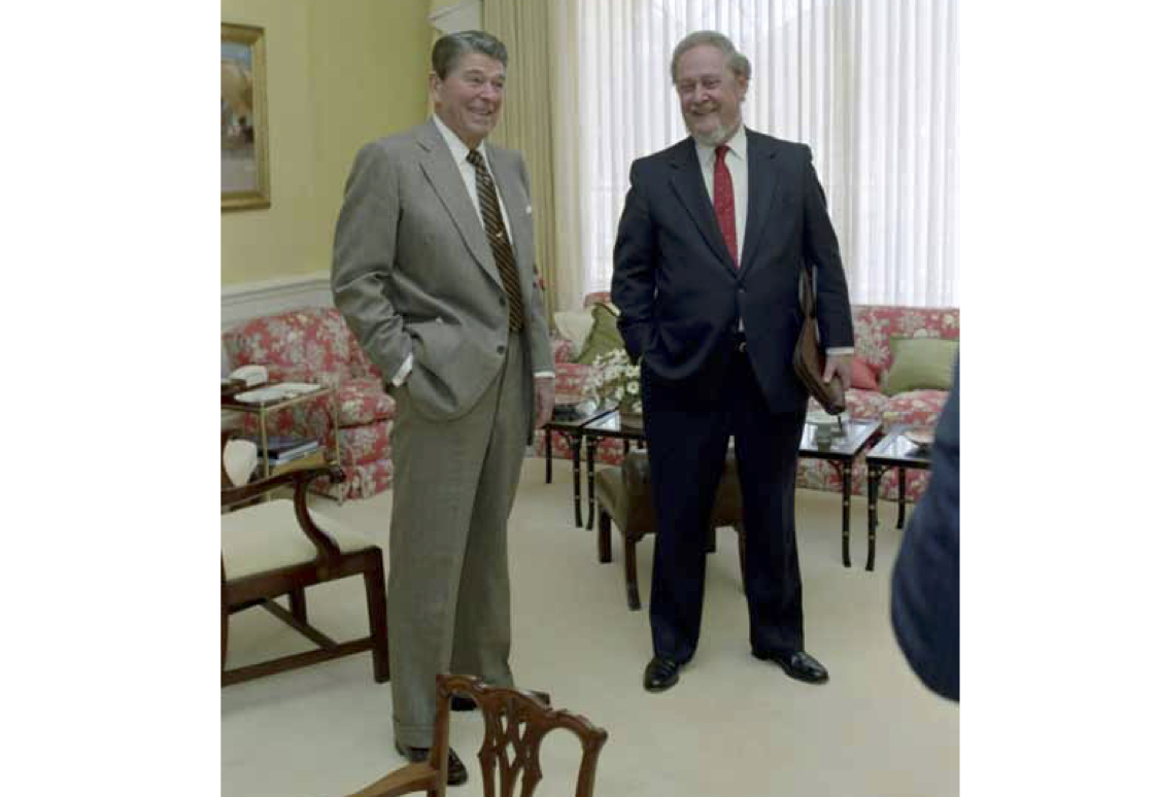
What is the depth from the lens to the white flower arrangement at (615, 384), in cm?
539.5
